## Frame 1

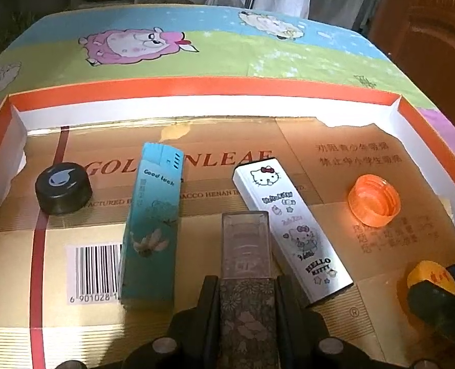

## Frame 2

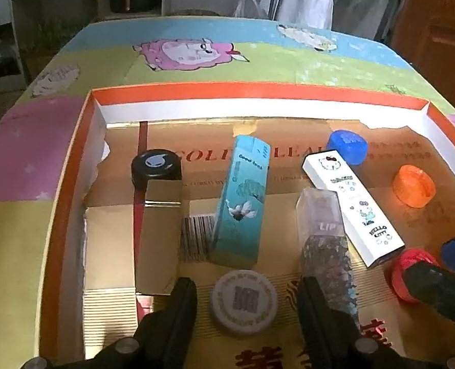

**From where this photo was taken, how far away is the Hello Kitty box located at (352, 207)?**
Around 164 mm.

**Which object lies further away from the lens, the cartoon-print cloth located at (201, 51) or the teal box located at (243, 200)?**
the cartoon-print cloth

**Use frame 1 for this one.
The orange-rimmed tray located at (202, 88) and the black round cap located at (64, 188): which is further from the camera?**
The orange-rimmed tray sits farther back.

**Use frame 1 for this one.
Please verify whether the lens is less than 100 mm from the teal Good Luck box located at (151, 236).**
no

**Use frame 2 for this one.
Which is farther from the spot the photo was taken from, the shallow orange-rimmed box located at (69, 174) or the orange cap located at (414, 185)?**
The orange cap is more distant.

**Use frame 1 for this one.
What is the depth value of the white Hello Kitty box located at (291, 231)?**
Its depth is about 138 mm.

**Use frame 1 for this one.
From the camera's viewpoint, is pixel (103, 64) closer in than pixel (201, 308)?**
no

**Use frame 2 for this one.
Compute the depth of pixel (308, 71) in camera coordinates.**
Looks like 331 mm.

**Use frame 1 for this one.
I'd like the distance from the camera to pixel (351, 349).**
70 mm or so.

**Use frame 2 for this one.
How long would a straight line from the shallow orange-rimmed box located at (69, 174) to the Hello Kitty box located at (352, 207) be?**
154 mm

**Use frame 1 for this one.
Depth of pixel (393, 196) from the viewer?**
Roughly 164 mm from the viewpoint.

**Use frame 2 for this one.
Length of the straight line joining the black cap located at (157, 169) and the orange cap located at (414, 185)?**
Around 165 mm.

